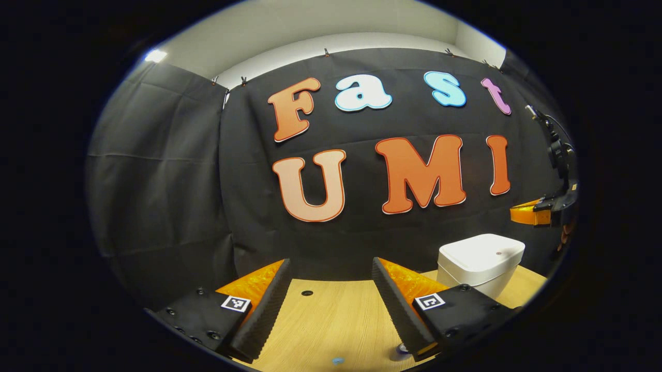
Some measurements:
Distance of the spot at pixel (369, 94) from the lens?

568 mm

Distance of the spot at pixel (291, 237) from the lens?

656 mm

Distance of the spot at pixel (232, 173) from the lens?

670 mm

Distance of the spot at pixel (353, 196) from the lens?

593 mm

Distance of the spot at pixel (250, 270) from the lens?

581 mm

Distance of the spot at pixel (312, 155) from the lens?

637 mm

